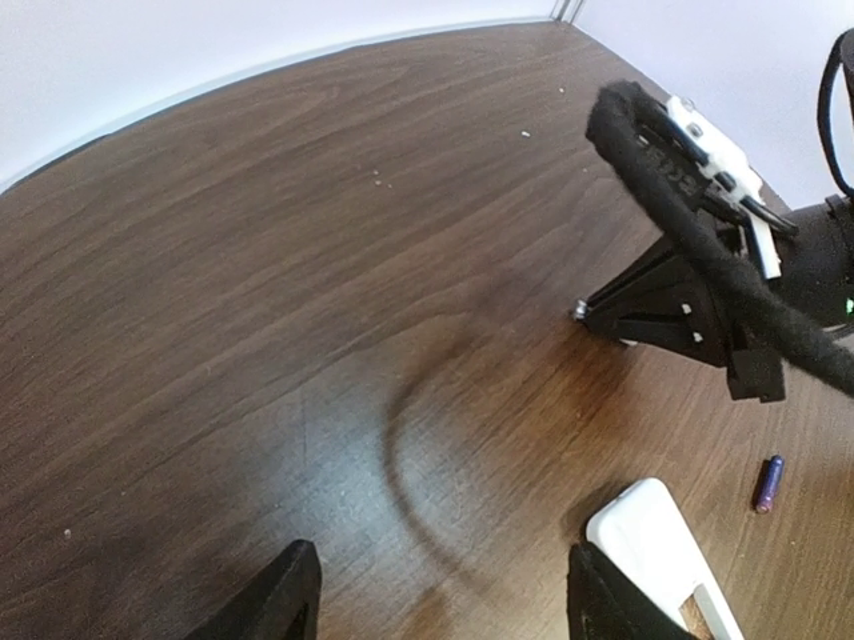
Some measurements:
Q1. Project the fingertip-to-purple battery vector onto the approach axis: how long is it? Use inches. Tell me briefly.
A1. Approximately 4.4 inches.

Q2. Lateral shift needed to align the end effector with the purple battery? Use inches. Answer in a sentence.
A2. I'd say 8.7 inches right.

